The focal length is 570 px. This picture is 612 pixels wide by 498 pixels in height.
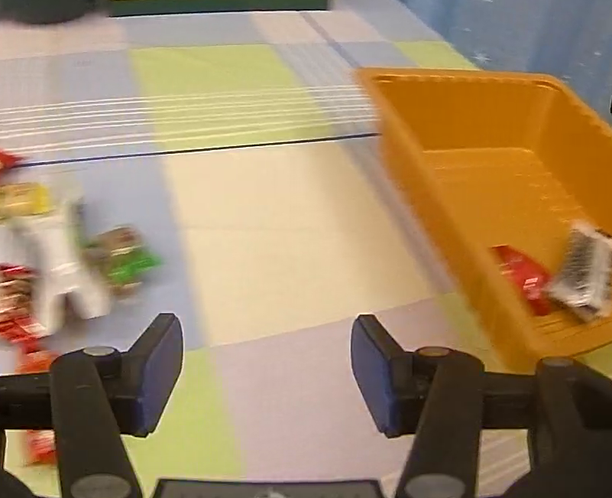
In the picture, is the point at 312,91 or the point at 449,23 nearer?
the point at 312,91

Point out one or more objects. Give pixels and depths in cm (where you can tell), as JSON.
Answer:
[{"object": "checked worktop", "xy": [283, 193], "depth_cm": 40.5}, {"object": "small red foil packet", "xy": [520, 274]}]

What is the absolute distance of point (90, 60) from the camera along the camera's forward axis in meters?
0.50

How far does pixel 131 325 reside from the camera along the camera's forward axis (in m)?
0.30

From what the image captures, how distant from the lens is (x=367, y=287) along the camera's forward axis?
0.35 m

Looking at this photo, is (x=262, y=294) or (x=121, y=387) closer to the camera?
(x=121, y=387)

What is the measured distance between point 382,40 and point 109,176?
37.9 centimetres

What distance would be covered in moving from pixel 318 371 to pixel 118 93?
11.91 inches

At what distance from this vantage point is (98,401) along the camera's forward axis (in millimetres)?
82

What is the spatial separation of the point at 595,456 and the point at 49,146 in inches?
16.33

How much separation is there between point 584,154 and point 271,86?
0.29m

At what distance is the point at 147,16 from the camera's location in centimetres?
58.1

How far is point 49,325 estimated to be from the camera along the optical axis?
0.892ft

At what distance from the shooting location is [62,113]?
42.5 cm

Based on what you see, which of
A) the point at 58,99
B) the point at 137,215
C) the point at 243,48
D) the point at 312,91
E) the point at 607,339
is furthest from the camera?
the point at 243,48

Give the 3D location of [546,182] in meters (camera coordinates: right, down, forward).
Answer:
(0.212, -0.054, 0.469)

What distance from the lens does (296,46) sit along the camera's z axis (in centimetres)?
57.7

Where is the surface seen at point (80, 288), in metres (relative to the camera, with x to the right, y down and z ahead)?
(-0.116, 0.022, 0.280)
